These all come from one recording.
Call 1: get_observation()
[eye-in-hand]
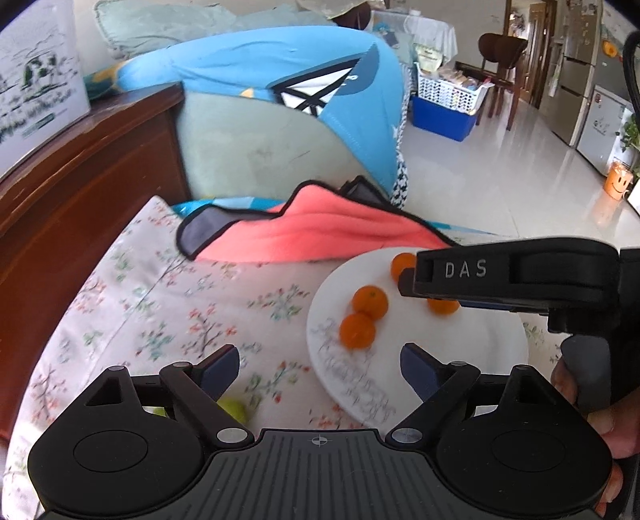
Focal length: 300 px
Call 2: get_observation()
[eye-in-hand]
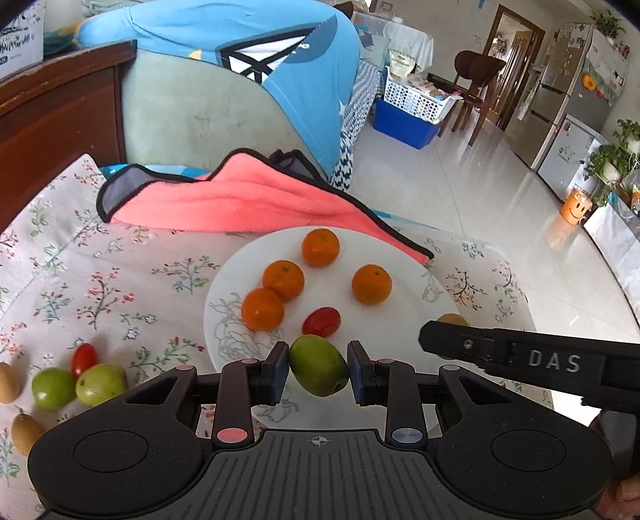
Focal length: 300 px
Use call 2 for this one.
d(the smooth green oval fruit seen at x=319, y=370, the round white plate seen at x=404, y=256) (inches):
7.4
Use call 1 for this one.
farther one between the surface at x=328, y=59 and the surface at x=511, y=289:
surface at x=328, y=59
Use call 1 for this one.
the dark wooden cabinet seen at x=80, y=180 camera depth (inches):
8.9
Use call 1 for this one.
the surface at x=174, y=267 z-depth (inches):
12.7
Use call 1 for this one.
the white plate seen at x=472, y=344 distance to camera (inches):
9.7
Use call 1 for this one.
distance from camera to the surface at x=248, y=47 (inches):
10.9
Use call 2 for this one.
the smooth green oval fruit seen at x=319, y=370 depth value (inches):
5.2
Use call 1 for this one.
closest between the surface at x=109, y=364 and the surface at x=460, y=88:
surface at x=109, y=364
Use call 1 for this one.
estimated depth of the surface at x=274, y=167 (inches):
15.5
